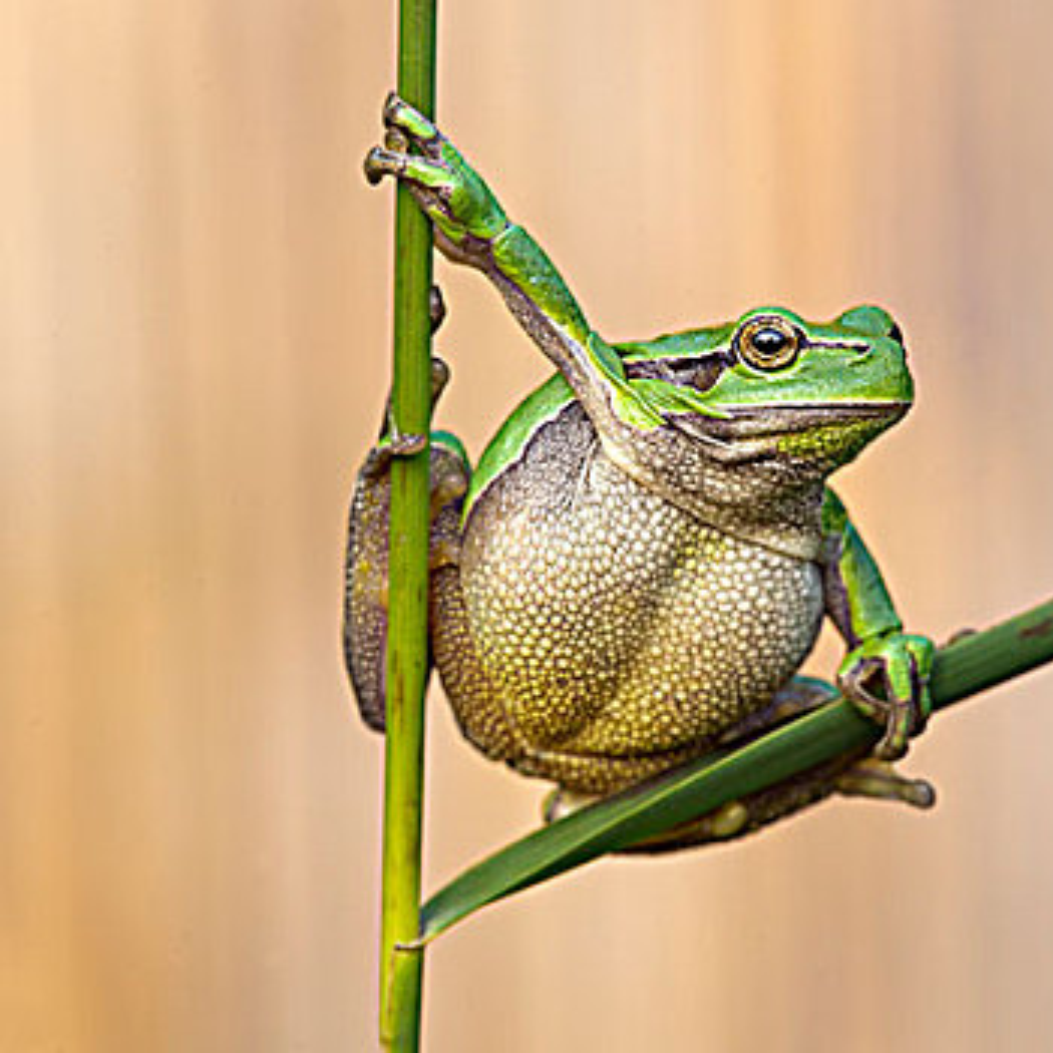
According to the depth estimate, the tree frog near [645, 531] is 15.7cm from the camera.
